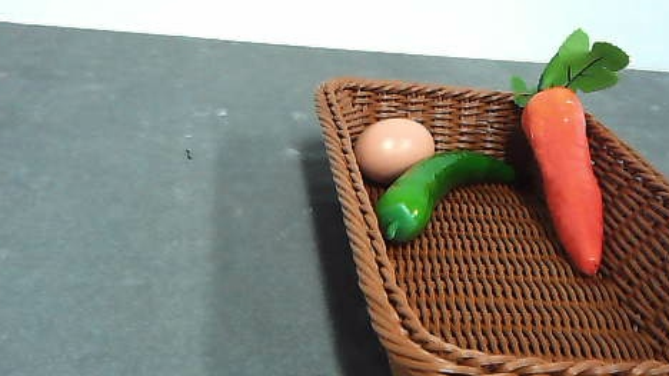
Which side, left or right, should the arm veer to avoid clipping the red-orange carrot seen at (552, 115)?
Left.

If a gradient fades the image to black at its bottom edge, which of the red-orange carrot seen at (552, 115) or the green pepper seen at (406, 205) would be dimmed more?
The green pepper.

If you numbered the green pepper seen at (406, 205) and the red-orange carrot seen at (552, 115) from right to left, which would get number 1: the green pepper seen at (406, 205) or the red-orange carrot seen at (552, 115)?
The red-orange carrot.

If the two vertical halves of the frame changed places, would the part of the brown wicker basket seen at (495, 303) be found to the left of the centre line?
Yes.

